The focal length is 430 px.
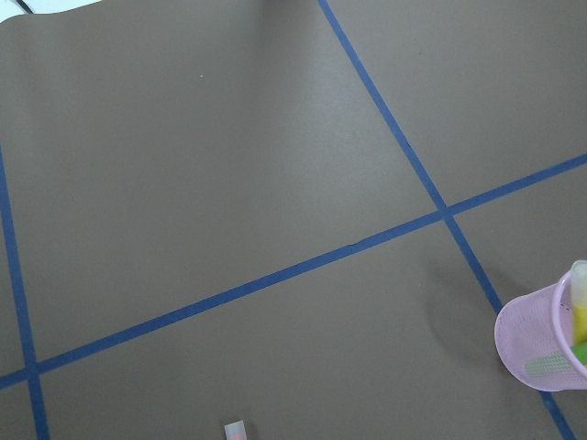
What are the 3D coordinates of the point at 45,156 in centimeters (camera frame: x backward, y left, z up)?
(-44.1, 25.8, 6.8)

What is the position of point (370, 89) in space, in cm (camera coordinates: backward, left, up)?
(-47.4, -8.5, 14.8)

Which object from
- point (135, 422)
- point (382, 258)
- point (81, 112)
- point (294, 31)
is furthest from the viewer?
point (294, 31)

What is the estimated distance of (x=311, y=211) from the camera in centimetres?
42.2

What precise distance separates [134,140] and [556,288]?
405 mm

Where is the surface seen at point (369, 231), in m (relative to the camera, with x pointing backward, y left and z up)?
(-0.414, -0.074, -0.009)

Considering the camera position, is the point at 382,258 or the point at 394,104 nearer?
the point at 382,258

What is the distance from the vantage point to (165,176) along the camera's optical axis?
1.424ft

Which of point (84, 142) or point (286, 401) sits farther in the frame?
point (84, 142)

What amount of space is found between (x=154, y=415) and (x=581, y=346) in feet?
1.092

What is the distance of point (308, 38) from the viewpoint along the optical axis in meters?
0.499

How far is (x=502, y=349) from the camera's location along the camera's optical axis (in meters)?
0.369

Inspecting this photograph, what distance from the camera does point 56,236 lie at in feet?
1.346

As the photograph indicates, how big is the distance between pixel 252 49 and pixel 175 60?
0.089m

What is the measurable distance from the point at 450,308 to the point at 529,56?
0.319 meters

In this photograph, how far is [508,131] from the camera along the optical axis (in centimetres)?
45.6

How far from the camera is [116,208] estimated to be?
1.381 feet

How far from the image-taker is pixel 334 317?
0.385 metres

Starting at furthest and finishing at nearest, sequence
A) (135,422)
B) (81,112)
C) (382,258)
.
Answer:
1. (81,112)
2. (382,258)
3. (135,422)

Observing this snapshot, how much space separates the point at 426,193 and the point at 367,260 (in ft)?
0.310

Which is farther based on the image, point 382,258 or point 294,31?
point 294,31

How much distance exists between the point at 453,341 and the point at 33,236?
15.93 inches

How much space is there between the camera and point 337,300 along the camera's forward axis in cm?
39.0
